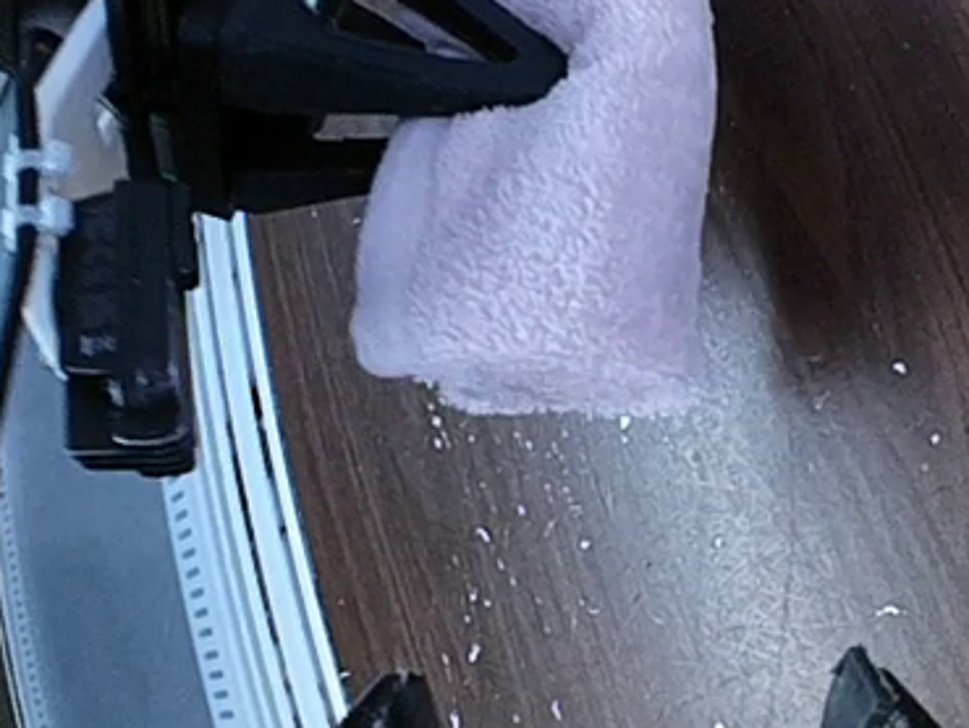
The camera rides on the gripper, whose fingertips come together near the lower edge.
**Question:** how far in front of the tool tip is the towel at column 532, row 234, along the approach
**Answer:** It's 100 mm.

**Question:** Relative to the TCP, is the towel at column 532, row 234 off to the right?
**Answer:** No.

